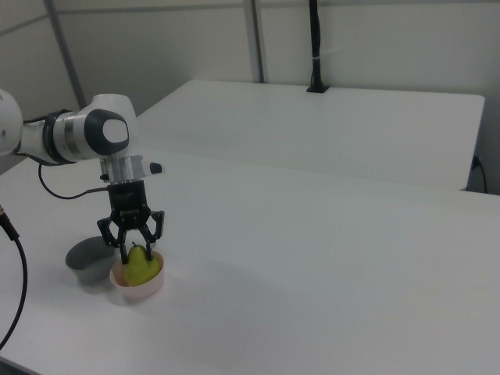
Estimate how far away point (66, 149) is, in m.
0.891
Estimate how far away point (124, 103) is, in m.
0.971
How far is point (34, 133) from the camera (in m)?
0.891
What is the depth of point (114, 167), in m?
0.965
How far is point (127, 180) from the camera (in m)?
0.983
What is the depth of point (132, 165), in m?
0.976
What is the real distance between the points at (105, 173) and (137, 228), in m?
0.133
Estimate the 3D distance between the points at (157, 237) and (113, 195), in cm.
12.8
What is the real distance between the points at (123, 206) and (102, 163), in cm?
9.7
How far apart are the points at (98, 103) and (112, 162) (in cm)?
12.1
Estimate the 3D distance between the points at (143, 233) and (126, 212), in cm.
5.8
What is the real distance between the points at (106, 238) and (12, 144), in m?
0.356
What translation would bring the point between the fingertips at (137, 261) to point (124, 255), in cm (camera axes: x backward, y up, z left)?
0.8, 1.5, 2.7
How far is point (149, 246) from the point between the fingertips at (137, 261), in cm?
4.5
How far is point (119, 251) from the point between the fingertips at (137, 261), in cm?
4.6
